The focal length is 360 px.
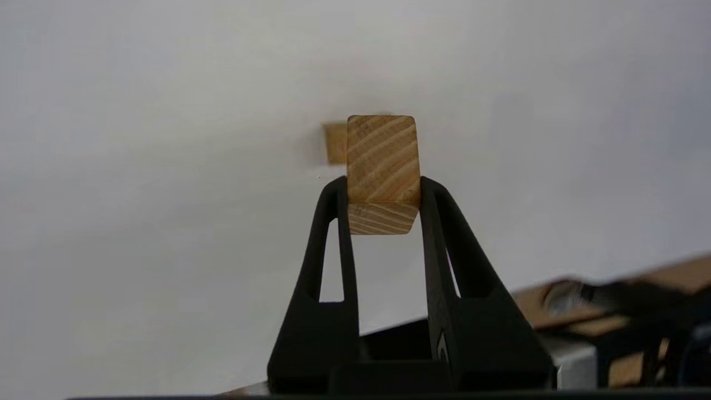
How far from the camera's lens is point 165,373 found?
1.200 ft

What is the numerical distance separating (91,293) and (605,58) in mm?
535

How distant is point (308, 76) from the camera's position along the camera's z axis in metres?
0.303

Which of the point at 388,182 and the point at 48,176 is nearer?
the point at 388,182

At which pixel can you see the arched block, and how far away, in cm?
(335, 144), 30.9 cm

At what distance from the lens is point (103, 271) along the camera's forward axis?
1.060ft

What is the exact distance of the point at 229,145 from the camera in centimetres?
30.9

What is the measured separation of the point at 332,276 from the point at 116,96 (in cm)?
24.2

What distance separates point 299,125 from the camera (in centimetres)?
31.4

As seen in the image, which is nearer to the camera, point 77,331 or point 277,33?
point 277,33

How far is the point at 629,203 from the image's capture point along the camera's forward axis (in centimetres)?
40.2

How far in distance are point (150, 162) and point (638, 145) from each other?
0.483 metres

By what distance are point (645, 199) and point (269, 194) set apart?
41.5cm

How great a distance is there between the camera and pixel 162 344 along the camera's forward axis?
355 mm

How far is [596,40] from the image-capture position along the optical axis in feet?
1.104

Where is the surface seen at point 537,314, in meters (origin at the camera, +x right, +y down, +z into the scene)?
(0.213, 0.132, 0.430)

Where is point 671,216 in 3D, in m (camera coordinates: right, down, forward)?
(0.367, 0.014, 0.419)

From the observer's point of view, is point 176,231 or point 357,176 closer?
point 357,176
